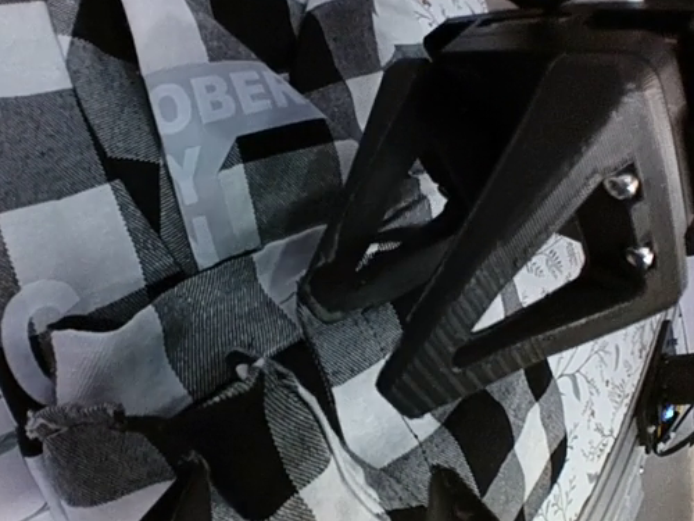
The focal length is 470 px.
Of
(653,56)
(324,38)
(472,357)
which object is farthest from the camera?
(324,38)

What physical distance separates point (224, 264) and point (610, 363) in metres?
0.384

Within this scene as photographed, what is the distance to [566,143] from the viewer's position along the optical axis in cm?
7.4

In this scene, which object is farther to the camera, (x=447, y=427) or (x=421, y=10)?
(x=421, y=10)

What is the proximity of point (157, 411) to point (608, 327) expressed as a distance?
0.377 ft

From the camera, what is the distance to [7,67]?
107 millimetres

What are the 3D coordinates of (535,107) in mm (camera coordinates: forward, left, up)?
(83, -36, 29)

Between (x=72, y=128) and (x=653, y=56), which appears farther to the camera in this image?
(x=72, y=128)

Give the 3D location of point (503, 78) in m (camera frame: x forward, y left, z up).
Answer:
(0.108, -0.039, 0.045)

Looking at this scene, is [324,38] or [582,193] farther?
[324,38]

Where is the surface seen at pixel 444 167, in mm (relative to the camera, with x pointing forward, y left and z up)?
(139, -30, 28)

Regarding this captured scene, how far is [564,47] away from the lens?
84 millimetres

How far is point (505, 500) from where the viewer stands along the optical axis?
0.184 m

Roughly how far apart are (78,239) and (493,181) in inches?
4.36

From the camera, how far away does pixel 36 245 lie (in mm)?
110

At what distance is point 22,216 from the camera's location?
10.8cm

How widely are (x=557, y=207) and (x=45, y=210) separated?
12.7 centimetres

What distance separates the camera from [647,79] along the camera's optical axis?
2.61 inches

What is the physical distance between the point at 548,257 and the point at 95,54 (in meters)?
0.310

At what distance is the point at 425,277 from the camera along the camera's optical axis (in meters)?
0.145

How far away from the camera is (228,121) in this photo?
0.473 feet

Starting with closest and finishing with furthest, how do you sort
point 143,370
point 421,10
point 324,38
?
1. point 143,370
2. point 324,38
3. point 421,10

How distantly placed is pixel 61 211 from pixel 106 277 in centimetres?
2.3
